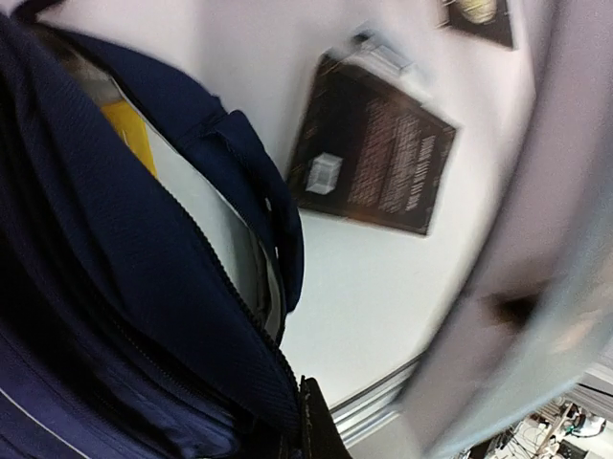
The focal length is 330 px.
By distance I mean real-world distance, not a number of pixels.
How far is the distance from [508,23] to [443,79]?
0.717ft

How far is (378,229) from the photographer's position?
0.350 meters

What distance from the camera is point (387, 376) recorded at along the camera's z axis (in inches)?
16.66

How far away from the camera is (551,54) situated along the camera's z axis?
0.432 meters

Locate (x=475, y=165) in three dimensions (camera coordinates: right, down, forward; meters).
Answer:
(0.256, -0.083, 0.420)

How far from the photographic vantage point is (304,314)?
1.072 feet

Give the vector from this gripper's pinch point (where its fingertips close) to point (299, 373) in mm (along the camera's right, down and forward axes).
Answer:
(1, 118, 249)

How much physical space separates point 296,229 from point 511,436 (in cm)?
357.5

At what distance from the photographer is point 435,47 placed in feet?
1.116

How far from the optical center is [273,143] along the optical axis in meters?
0.273

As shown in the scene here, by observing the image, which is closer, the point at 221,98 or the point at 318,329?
the point at 221,98

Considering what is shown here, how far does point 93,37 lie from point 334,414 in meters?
0.485

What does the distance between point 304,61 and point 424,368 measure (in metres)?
0.457

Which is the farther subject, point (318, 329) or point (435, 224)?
point (435, 224)

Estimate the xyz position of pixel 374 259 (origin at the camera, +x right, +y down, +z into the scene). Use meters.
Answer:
(0.086, 0.040, 0.357)

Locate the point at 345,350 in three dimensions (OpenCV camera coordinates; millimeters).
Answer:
(56, 152, 368)

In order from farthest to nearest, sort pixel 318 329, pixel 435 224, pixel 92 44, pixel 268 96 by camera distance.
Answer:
pixel 435 224, pixel 318 329, pixel 268 96, pixel 92 44

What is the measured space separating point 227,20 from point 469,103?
0.336 meters

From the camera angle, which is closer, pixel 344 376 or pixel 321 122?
pixel 321 122

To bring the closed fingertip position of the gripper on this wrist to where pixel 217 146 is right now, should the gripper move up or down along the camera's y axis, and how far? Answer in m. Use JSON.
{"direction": "up", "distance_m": 0.110}

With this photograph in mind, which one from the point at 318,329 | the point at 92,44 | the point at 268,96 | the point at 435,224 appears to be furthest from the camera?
the point at 435,224

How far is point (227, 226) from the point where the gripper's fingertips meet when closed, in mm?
194

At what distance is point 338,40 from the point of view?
0.918ft

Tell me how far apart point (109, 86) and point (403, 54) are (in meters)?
0.298

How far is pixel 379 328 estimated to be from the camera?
388 millimetres

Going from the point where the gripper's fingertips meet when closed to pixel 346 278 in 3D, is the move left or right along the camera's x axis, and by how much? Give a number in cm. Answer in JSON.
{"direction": "right", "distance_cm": 5.1}

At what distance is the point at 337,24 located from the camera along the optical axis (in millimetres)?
276
